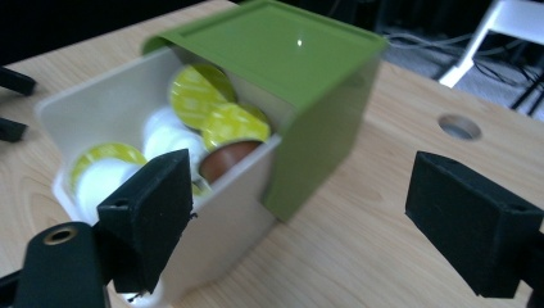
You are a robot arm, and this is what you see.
Point [175, 98] or point [329, 69], farther from camera? Format: JSON
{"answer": "point [175, 98]"}
Between point [41, 80] and the box at [96, 116], what's closest to the camera? Format: JSON
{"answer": "box at [96, 116]"}
What depth does the camera see point [379, 45] at (centimetres)? Format: JSON
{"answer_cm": 21.6}
